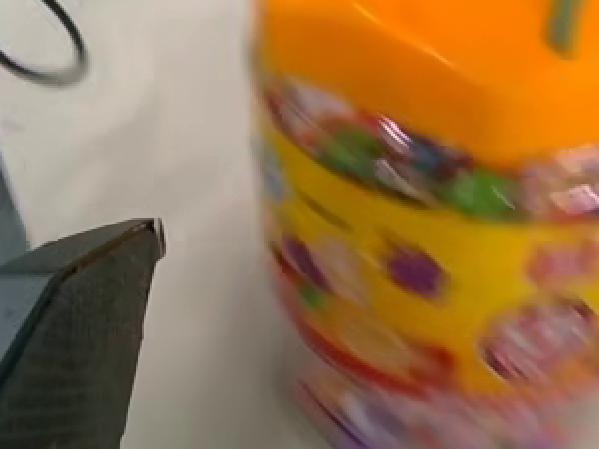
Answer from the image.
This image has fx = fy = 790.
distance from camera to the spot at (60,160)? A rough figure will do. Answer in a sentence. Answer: In camera coordinates, the spot at (60,160) has a depth of 44 centimeters.
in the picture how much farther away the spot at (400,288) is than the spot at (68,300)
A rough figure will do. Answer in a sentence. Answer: The additional distance from the camera to the spot at (400,288), beyond the spot at (68,300), is 12 centimeters.
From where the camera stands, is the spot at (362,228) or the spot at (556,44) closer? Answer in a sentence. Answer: From the camera's viewpoint, the closer of the spot at (362,228) and the spot at (556,44) is the spot at (556,44).
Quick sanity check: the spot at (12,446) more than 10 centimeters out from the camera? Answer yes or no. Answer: No.
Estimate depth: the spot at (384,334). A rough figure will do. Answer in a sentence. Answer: The distance between the lens and the spot at (384,334) is 22 centimeters.
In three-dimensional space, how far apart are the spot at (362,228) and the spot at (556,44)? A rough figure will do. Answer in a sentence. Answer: The Euclidean distance from the spot at (362,228) to the spot at (556,44) measures 7 centimeters.
